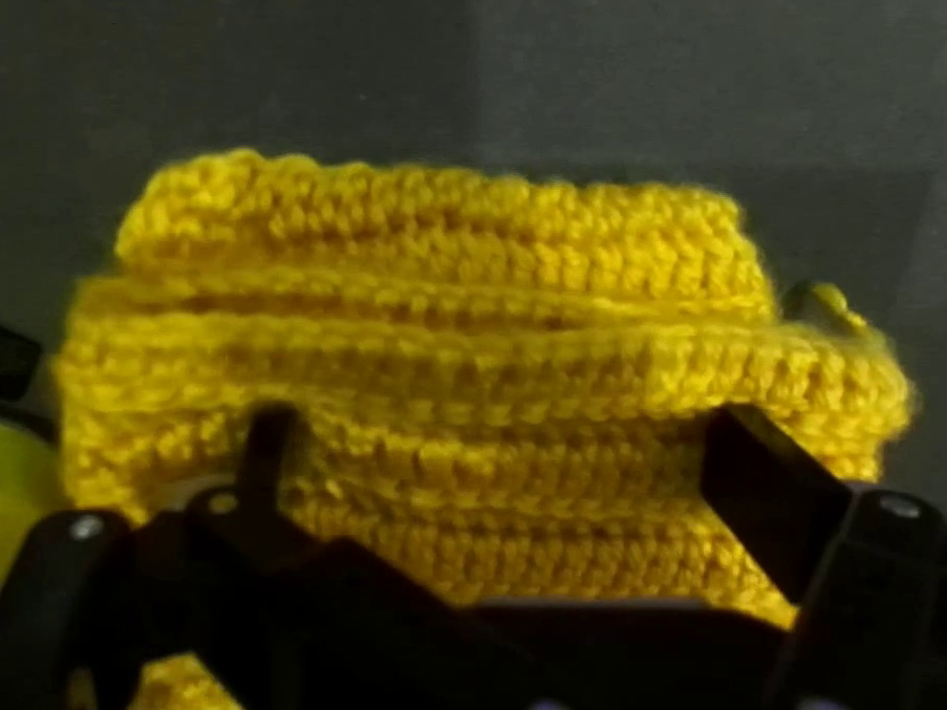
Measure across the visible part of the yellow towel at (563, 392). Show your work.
Physical size ≈ 17.2 cm
Endpoints: (58, 350), (909, 421)
Size in the image = √((909 - 58)² + (421 - 350)²) = 854 px
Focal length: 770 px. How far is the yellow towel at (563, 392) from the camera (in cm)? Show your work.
Distance from the camera = focal length × physical size / size in the image = 770 × 17.2 / 854 = 15.5 cm
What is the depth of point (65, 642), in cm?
8.7
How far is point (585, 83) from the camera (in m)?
0.154
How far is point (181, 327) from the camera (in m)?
0.142
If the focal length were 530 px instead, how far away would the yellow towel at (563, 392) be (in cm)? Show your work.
Distance from the camera = focal length × physical size / size in the image = 530 × 17.2 / 854 = 10.7 cm
